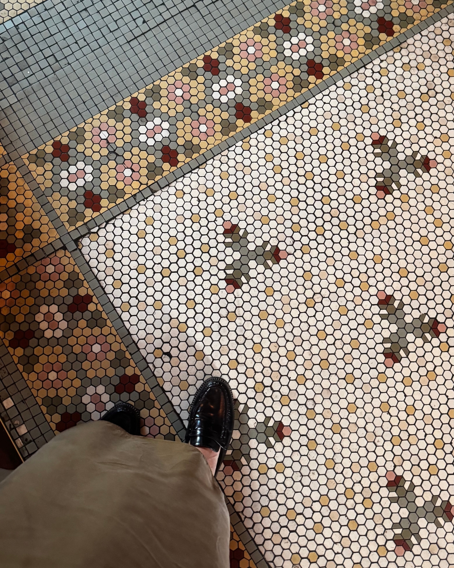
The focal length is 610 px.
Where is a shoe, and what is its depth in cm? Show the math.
Position in the image: (212, 417)
Edges: (214, 376), (215, 476)
Size in the image = sqrt((215 - 214)**2 + (476 - 376)**2) = 100 px
True size ~ 21.5 cm
Distance from the camera = focal length * true size / size in the image = 610 * 21.5 / 100 = 131.2 cm
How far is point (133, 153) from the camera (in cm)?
143.9
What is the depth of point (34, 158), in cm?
142.8
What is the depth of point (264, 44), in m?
1.49
